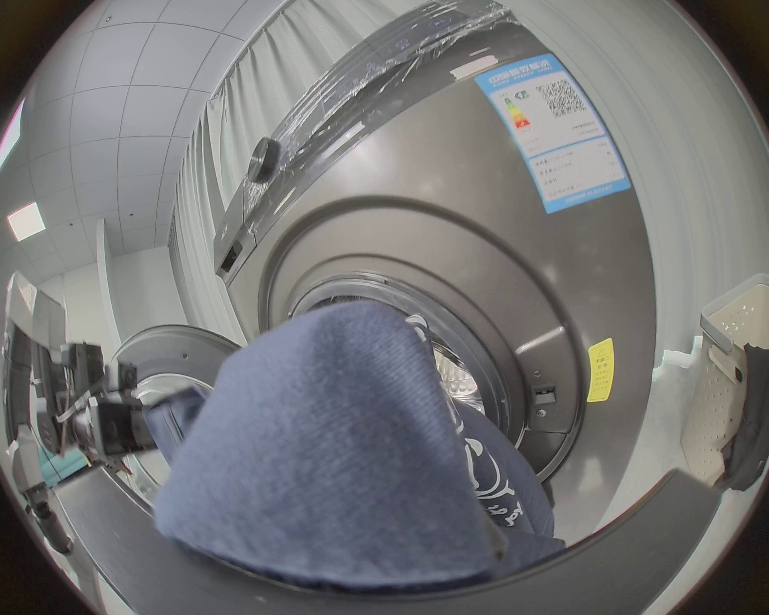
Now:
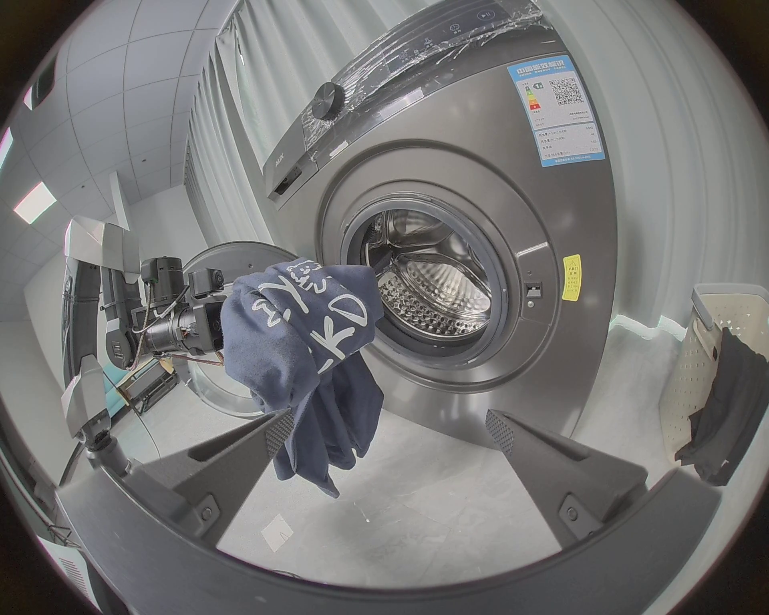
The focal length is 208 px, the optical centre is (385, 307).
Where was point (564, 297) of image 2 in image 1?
[589, 398]
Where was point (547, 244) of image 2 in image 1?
[562, 329]
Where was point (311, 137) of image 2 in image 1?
[248, 205]
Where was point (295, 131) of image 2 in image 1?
[238, 199]
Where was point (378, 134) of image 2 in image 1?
[315, 195]
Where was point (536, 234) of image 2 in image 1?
[544, 316]
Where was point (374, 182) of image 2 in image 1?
[316, 259]
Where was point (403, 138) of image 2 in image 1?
[344, 198]
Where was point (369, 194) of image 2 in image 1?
[312, 275]
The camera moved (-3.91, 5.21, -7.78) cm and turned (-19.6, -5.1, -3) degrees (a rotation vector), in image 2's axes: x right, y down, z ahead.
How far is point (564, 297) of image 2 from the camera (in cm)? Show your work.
In image 1: (589, 398)
Lens distortion: too large to triangulate
Depth by eye ≈ 19.7 cm
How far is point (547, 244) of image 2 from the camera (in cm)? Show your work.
In image 1: (562, 329)
Lens distortion: too large to triangulate
Depth by eye ≈ 18.7 cm
